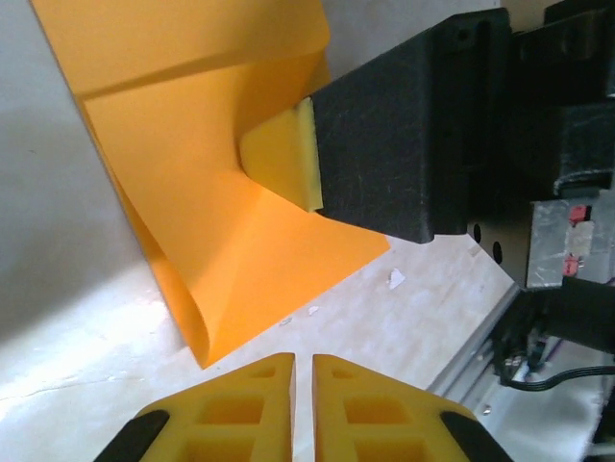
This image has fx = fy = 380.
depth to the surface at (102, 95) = 0.107 metres
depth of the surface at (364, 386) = 0.073 metres
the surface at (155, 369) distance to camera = 0.131 metres
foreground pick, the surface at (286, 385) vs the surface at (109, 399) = the surface at (286, 385)
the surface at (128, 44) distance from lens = 0.109 metres
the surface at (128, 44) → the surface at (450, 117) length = 0.096 metres
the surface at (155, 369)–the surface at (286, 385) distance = 0.077 metres
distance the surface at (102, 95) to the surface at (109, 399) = 0.095 metres
